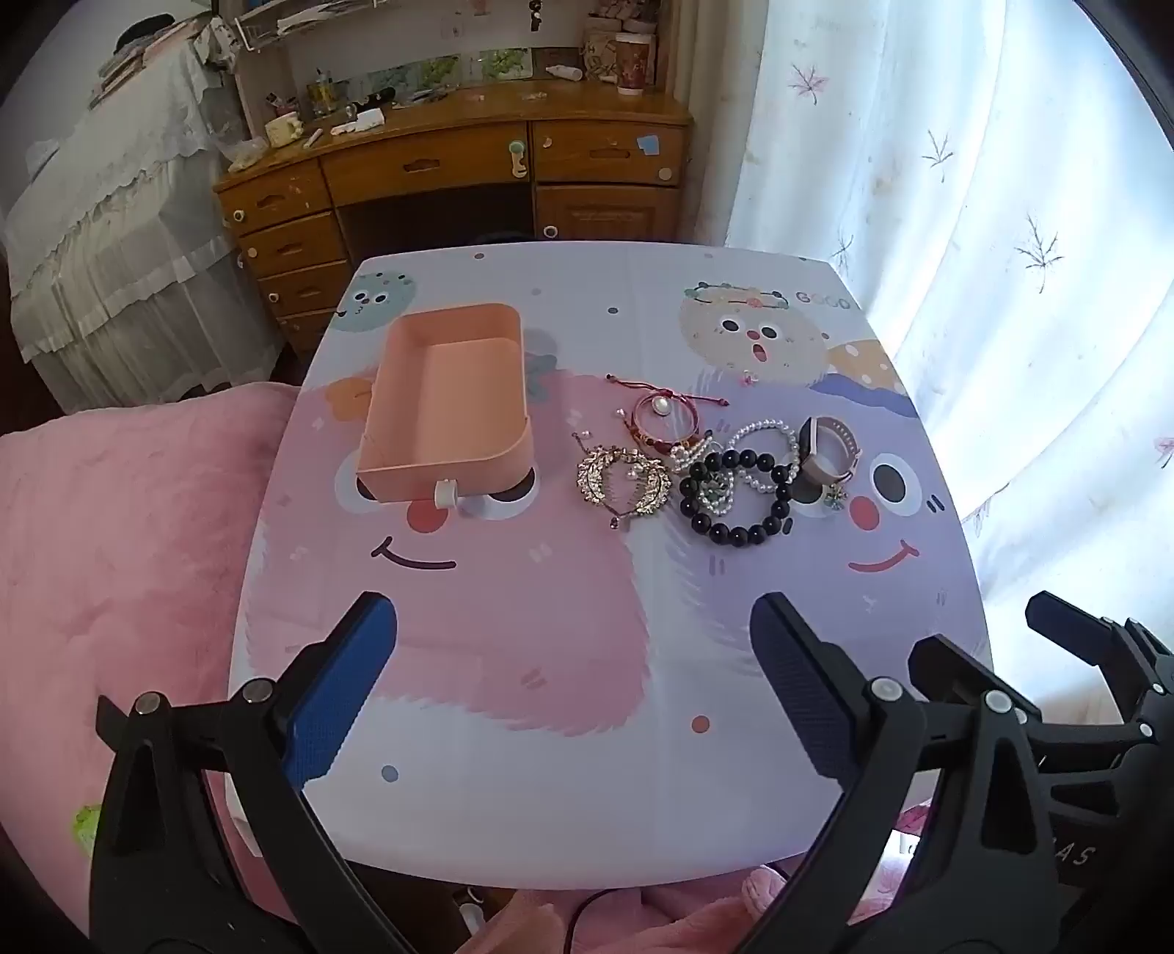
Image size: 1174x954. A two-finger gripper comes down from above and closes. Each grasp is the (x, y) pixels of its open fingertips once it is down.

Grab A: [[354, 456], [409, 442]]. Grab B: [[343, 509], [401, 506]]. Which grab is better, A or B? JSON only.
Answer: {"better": "A", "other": "slips"}

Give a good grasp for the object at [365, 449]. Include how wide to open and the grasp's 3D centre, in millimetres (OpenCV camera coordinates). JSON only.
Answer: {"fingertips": [[366, 404], [418, 398]], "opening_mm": 51, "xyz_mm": [-166, -52, 380]}

